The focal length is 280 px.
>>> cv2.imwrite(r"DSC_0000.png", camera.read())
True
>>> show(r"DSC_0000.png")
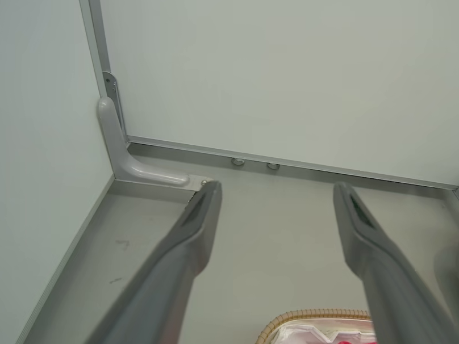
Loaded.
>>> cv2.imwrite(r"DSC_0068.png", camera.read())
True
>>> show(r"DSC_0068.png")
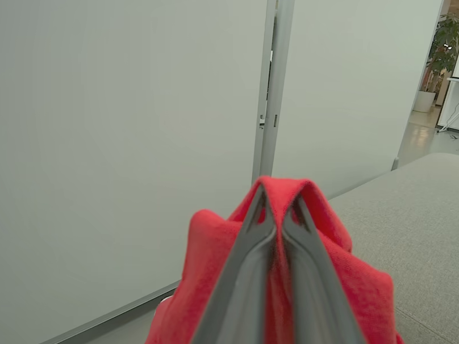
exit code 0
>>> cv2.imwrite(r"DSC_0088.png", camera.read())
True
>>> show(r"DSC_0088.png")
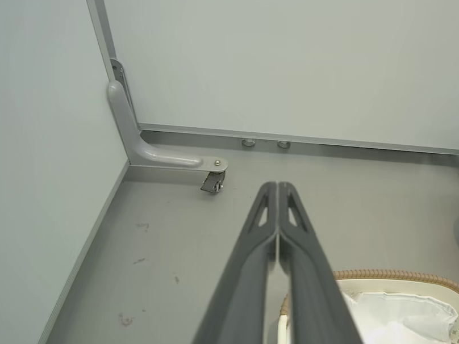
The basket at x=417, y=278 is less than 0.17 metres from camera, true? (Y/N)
N
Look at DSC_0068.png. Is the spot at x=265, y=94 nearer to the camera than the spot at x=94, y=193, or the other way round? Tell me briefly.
Should be the spot at x=94, y=193.
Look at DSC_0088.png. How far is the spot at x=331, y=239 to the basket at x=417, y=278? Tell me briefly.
Roughly 0.220 metres in a straight line.
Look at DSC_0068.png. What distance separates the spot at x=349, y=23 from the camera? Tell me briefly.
Roughly 0.786 metres.
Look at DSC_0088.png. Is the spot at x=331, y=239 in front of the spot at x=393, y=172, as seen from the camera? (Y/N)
Y
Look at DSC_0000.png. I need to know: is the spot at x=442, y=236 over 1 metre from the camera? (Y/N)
N
